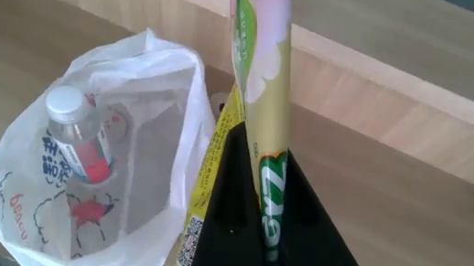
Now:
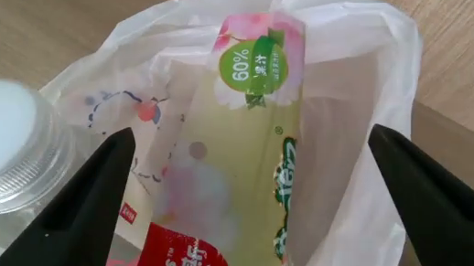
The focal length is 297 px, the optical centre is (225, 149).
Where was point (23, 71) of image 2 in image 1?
[22, 87]
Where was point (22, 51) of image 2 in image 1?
[19, 74]
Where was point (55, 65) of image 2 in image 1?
[42, 81]
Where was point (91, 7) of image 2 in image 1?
[59, 44]
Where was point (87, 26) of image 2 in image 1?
[58, 56]
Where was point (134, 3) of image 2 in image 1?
[87, 39]
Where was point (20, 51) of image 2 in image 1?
[18, 75]
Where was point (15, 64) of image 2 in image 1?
[16, 83]
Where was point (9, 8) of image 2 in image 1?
[4, 47]
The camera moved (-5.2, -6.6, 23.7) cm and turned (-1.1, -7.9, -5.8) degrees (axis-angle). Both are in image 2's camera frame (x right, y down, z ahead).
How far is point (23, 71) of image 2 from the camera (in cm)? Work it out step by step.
Match in image 1: (22, 87)
Lens distortion: small
Corrected for the turn = (22, 87) rotated by (1.1, 7.9, 5.8) degrees = (83, 69)
Parallax in x = 83 − 23 = 60 px
Pixels from centre = 83 − 225 = -142 px
Depth = (focal length × move right − pixels from centre × move ahead) / parallax = (297 × (-5.2) − (-142) × 23.7) / 60 = (-1544.4 − (-3365.4)) / 60 = 1821 / 60 = 30.4 cm
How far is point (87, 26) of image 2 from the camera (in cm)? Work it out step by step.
Match in image 1: (58, 56)
Lens distortion: small
Corrected for the turn = (58, 56) rotated by (1.1, 7.9, 5.8) degrees = (117, 42)
Parallax in x = 117 − 87 = 30 px
Pixels from centre = 117 − 225 = -108 px
Depth = (focal length × move right − pixels from centre × move ahead) / parallax = (297 × (-5.2) − (-108) × 23.7) / 30 = (-1544.4 − (-2559.6)) / 30 = 1015.2 / 30 = 33.8 cm
